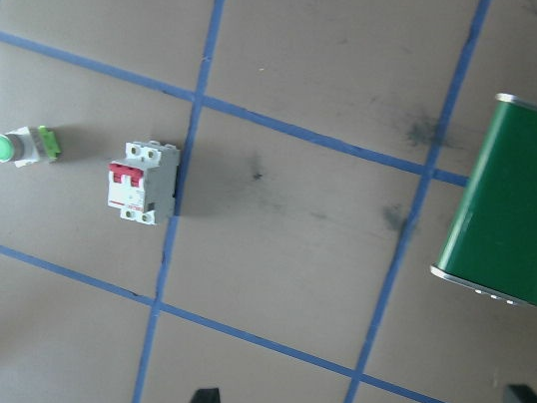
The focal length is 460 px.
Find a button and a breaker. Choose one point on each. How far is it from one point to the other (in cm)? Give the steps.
Button: at (25, 147), depth: about 46.8 cm
Breaker: at (145, 181), depth: about 43.2 cm
Gap across the image: about 14.2 cm
Depth gap = 46.8 - 43.2 = 3.6 cm
Total distance = sqrt(gap across the image^2 + depth gap^2) = sqrt(14.2^2 + 3.6^2) = 14.6 cm
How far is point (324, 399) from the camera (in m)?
0.527
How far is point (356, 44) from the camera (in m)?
0.439
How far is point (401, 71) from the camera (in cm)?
43.8
